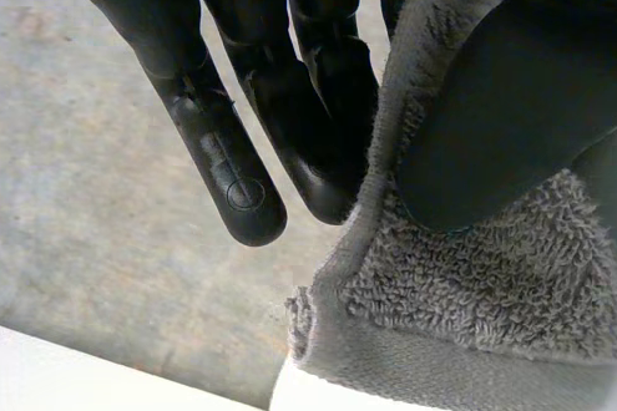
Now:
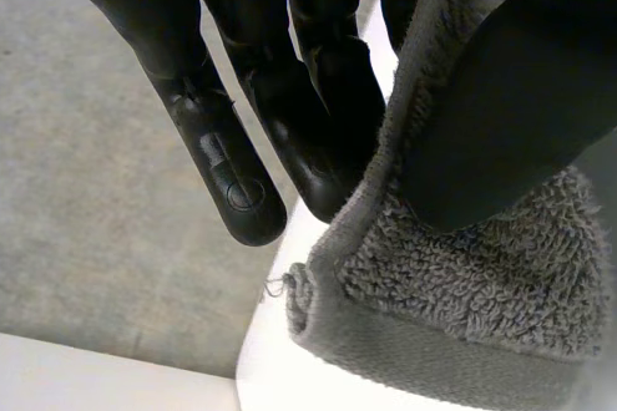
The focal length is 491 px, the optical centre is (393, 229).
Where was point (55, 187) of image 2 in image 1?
[100, 184]
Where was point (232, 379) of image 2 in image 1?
[265, 409]
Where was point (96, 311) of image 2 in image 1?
[129, 321]
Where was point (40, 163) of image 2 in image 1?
[88, 158]
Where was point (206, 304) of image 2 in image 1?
[245, 324]
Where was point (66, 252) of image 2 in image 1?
[105, 254]
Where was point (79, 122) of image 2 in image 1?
[132, 117]
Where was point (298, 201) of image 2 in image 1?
hidden
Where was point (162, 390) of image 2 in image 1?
out of view
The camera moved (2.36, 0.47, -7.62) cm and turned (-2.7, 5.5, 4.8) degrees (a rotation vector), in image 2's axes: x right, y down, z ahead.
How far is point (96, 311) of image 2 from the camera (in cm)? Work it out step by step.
Match in image 1: (129, 321)
Lens distortion: small
Corrected for the turn = (129, 321) rotated by (2.7, -5.5, -4.8) degrees = (76, 327)
Disparity in x = 76 - 96 = -20 px
Pixels from centre = 76 - 393 = -317 px
Depth = (focal length · move right - pixels from centre · move ahead) / disparity = (491 · 2.36 - (-317) · (-7.62)) / (-20) = (1158.76 - 2415.54) / (-20) = -1256.78 / (-20) = 62.8 cm
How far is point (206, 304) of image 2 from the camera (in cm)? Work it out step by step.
Match in image 1: (245, 324)
Lens distortion: small
Corrected for the turn = (245, 324) rotated by (2.7, -5.5, -4.8) degrees = (201, 317)
Disparity in y = 317 - 304 = 13 px
Pixels from centre = 317 - 229 = 88 px
Depth = (focal length · move down - pixels from centre · move ahead) / disparity = (491 · 0.47 - 88 · (-7.62)) / 13 = (230.77 - (-670.56)) / 13 = 901.33 / 13 = 69.3 cm
